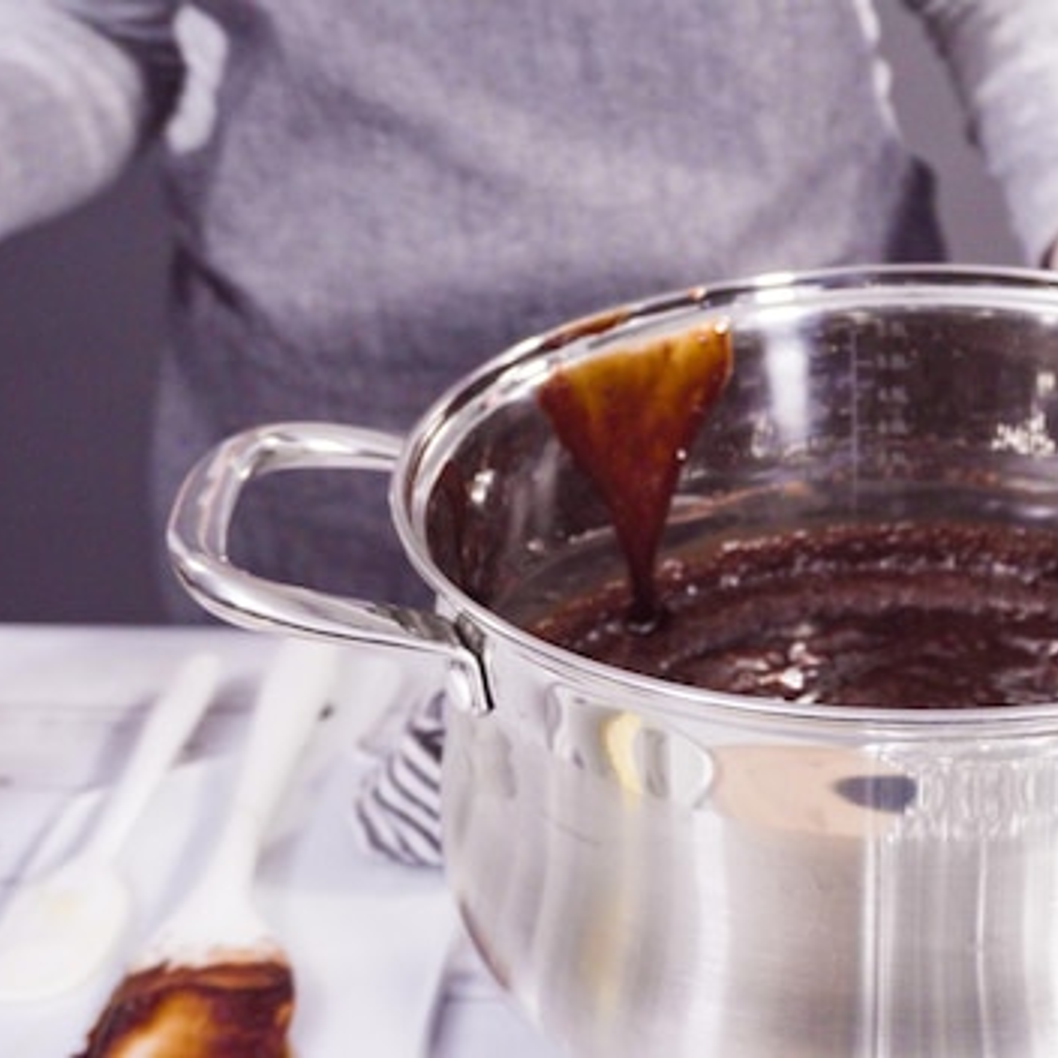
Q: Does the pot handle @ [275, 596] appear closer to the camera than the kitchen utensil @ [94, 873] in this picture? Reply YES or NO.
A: YES
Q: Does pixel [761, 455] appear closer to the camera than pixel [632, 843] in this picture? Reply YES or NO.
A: NO
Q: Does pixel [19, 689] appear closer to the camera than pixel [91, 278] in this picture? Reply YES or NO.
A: YES
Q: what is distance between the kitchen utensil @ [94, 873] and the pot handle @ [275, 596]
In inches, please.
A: Somewhere around 8.2in.
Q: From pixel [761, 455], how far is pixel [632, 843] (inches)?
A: Roughly 8.0in in a straight line.
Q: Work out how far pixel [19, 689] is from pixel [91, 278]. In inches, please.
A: Just about 11.5in.
